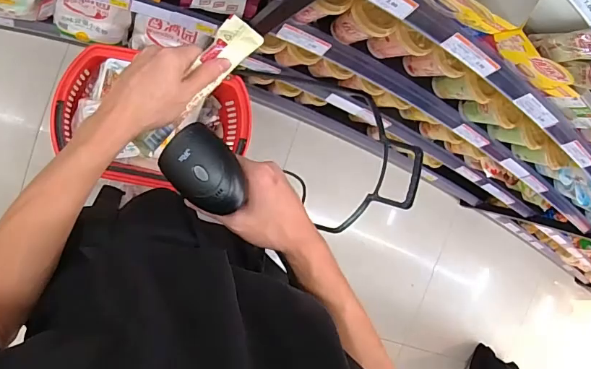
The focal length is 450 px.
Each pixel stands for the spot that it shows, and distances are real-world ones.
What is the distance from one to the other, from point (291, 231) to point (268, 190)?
4.5cm

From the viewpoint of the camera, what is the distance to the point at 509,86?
24.74 inches

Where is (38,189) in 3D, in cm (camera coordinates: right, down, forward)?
(-22.4, -0.5, 34.9)

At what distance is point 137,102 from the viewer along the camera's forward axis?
0.385 metres

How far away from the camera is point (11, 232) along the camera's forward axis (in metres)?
0.328

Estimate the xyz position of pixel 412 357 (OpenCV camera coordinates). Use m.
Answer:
(0.525, 0.706, 1.764)

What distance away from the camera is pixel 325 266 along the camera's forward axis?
434mm

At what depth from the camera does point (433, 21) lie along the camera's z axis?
560 millimetres

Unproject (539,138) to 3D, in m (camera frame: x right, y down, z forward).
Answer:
(0.518, -0.124, 0.839)

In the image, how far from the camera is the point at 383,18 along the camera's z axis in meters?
0.680

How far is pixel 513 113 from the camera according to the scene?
0.780 metres

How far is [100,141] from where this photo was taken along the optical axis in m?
0.375

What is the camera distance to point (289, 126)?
144.2cm
